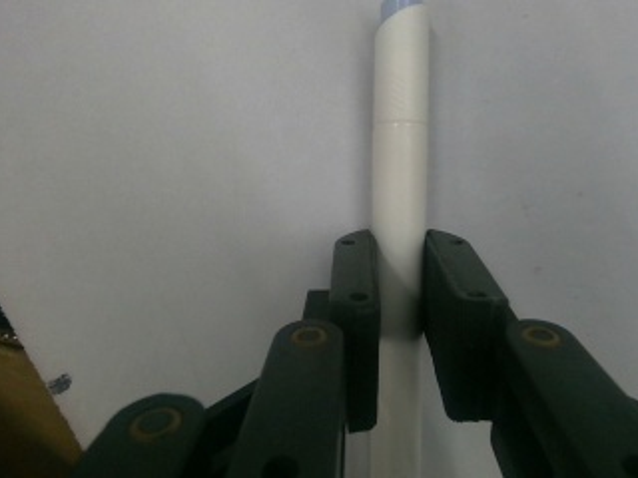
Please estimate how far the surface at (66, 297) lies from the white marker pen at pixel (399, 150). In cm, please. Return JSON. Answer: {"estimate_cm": 8.7}
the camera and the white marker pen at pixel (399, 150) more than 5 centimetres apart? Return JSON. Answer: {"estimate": true}
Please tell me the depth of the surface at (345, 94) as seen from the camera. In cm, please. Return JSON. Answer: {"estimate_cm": 10.5}
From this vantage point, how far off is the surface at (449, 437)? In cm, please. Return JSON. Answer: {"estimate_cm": 10.2}
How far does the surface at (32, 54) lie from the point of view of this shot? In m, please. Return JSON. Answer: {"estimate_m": 0.106}
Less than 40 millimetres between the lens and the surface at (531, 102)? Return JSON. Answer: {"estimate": false}
